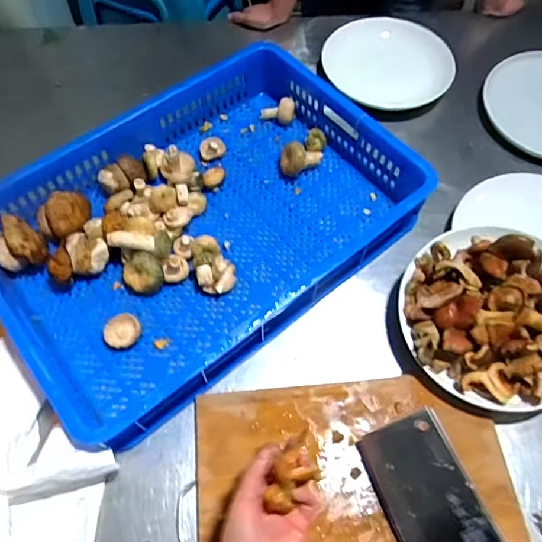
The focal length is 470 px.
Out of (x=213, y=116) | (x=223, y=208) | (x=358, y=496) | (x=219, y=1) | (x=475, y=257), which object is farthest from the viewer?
(x=219, y=1)

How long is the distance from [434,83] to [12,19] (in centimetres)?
93.4

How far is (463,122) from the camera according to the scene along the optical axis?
2.997 feet

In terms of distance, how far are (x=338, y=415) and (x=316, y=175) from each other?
40.5 centimetres

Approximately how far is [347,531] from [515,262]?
40.2 centimetres

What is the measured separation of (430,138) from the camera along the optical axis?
91.9 cm

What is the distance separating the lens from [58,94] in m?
1.162

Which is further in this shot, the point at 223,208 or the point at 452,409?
the point at 223,208

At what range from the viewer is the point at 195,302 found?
685 mm

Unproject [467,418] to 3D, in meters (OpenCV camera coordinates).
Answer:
(0.248, 0.186, 0.589)

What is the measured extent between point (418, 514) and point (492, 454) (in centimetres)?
13.3

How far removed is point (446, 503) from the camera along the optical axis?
0.506m

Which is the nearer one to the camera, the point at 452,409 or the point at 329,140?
the point at 452,409

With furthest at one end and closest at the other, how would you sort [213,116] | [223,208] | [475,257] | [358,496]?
1. [213,116]
2. [223,208]
3. [475,257]
4. [358,496]

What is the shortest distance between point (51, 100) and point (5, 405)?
2.781 feet

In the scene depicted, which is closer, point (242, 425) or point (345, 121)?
point (242, 425)

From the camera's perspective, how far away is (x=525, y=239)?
606 mm

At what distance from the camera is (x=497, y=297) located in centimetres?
58.8

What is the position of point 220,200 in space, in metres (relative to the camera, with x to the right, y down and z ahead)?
(-0.084, -0.118, 0.776)

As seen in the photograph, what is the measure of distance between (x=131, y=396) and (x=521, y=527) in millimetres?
502

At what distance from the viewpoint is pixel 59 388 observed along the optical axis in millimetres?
532

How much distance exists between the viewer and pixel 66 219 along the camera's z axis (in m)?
0.687

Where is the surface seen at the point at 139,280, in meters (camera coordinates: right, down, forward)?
(-0.187, 0.013, 0.666)
